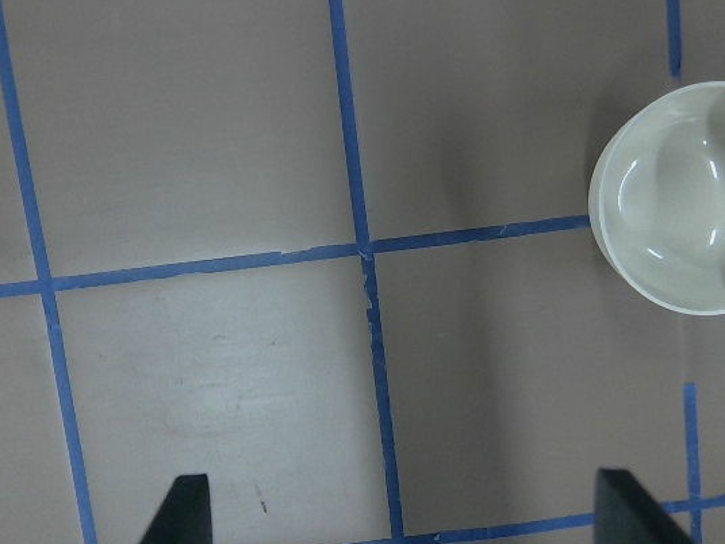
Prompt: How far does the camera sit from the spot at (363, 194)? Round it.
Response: Approx. 46 cm

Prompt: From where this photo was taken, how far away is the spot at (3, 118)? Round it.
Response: Approx. 44 cm

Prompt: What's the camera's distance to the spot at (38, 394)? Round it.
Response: Approx. 47 cm

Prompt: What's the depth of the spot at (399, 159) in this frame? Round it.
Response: Approx. 46 cm

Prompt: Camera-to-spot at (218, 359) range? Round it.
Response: Approx. 48 cm

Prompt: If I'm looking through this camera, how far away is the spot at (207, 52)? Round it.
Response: Approx. 44 cm

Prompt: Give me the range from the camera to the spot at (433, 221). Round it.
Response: Approx. 47 cm

